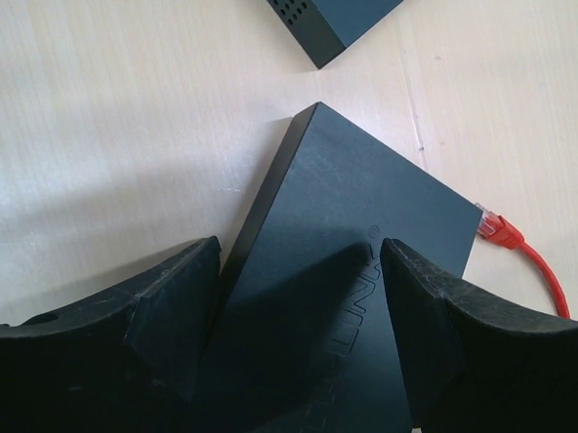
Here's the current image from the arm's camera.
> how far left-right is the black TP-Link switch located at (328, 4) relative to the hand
Estimate: 1.1 cm right.
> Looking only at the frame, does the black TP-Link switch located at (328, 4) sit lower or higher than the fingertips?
The black TP-Link switch located at (328, 4) is higher in the frame.
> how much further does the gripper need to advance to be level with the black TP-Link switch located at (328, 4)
It's 7.5 cm.
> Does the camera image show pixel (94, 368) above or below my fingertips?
In the camera image, pixel (94, 368) is below the fingertips.
